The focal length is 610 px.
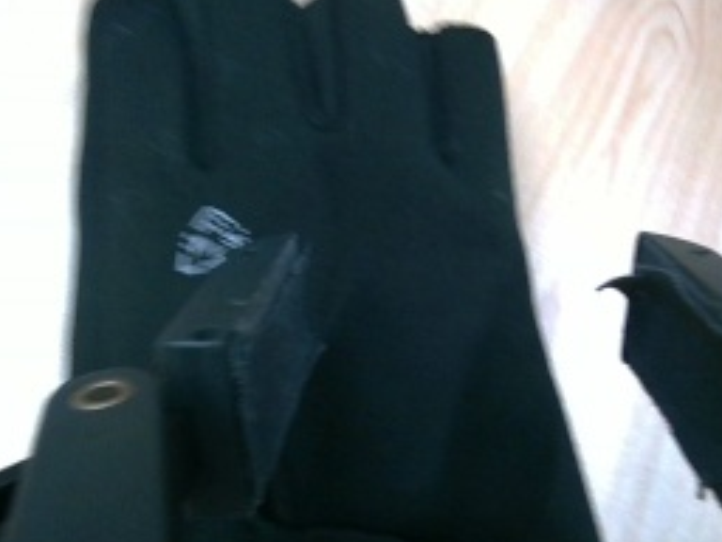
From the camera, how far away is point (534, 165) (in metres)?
0.17

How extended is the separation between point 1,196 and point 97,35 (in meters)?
0.05

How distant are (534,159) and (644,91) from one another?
0.05 metres

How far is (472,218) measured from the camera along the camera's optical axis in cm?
15.6

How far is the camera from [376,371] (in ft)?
0.45

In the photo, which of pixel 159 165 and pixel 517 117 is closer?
pixel 159 165

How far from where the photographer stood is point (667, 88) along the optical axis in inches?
7.38

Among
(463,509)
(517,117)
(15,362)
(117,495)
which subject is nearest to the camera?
(117,495)

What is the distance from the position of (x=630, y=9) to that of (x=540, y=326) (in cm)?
12.5

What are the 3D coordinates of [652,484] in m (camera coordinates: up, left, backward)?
(-0.052, -0.071, -0.140)

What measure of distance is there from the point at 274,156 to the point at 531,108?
0.255ft

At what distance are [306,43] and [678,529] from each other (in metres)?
0.16

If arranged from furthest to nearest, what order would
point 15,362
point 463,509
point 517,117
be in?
point 517,117, point 15,362, point 463,509

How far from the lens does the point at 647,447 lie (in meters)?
0.14

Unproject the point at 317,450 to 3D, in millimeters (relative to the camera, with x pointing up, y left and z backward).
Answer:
(-37, 9, -127)

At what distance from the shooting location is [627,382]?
15.0 cm

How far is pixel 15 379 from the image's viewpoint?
145mm

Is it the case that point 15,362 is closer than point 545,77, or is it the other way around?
point 15,362

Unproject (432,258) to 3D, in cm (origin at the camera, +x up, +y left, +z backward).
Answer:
(0.3, -1.8, -15.2)

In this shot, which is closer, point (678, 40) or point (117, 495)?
point (117, 495)

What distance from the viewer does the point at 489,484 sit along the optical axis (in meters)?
0.12

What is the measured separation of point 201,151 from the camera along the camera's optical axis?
0.17 metres

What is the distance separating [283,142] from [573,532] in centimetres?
11.8
